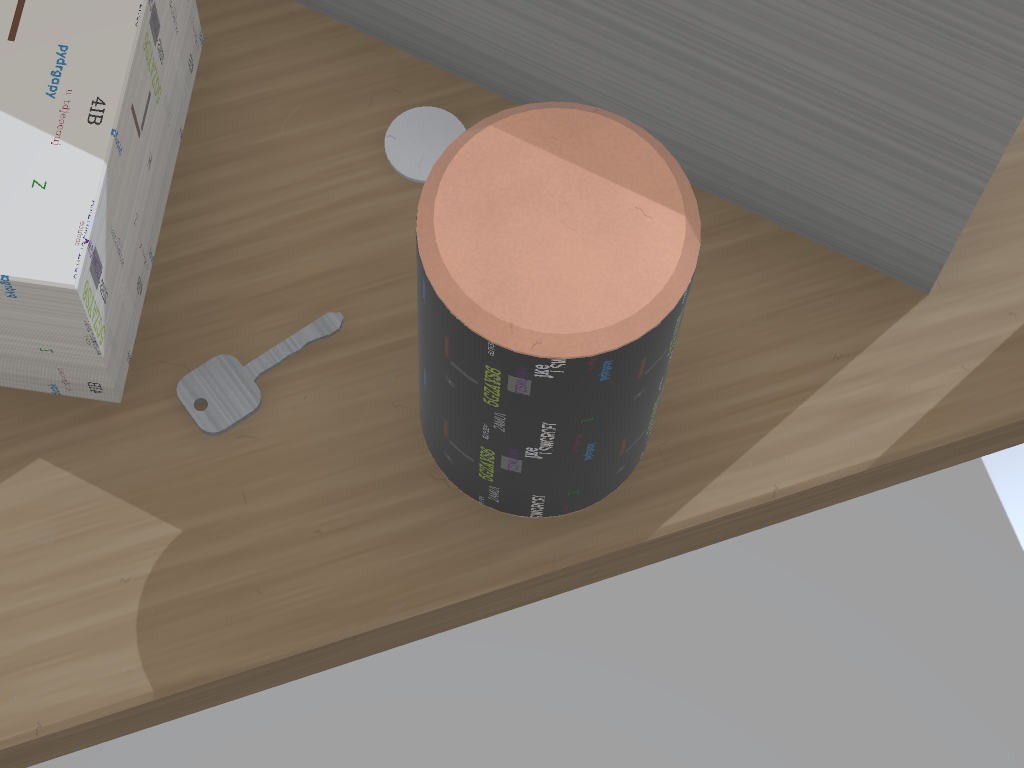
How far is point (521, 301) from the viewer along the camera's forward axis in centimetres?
46.2

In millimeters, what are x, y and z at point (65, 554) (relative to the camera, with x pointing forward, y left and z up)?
(562, 123, -47)

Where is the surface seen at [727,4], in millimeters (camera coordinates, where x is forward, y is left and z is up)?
(524, -55, 97)

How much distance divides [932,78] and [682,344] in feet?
0.391

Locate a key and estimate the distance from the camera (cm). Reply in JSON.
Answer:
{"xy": [238, 381], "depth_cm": 58.0}

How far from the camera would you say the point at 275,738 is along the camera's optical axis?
1.255 meters

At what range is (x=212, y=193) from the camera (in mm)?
606

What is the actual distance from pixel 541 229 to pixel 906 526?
897 millimetres

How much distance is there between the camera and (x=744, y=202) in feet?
1.990

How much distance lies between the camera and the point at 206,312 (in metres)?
0.591

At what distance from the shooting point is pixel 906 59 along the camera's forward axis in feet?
1.664

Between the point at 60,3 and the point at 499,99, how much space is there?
0.142m

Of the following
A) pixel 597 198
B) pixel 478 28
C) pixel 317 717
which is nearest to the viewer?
pixel 597 198

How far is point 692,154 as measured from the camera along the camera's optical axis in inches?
23.50

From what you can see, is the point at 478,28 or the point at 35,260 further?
the point at 478,28

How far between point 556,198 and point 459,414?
7.2cm

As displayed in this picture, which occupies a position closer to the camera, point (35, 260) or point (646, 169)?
point (646, 169)

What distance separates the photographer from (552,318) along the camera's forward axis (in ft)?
1.511
